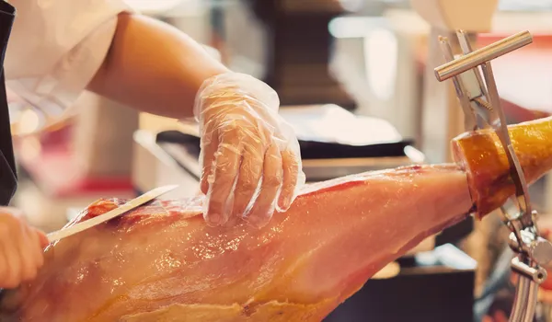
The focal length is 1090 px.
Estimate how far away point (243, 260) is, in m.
1.246
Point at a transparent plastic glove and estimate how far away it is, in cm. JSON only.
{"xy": [246, 150], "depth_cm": 123.9}
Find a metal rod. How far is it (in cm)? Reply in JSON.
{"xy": [483, 55], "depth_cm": 115.5}
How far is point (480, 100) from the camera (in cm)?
123.4
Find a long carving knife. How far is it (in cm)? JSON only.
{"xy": [109, 213], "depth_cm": 121.0}
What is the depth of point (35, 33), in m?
1.531
